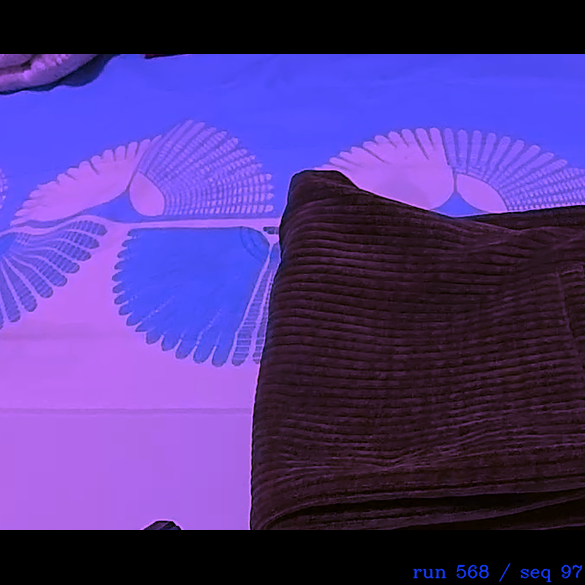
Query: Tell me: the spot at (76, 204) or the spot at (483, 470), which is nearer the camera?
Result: the spot at (483, 470)
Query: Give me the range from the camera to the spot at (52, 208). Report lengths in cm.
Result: 62.6 cm
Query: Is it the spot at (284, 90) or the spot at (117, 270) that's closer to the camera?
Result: the spot at (117, 270)
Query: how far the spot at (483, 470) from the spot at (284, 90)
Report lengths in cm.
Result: 58.5 cm
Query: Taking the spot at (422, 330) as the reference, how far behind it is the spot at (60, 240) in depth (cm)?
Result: 20.2 cm
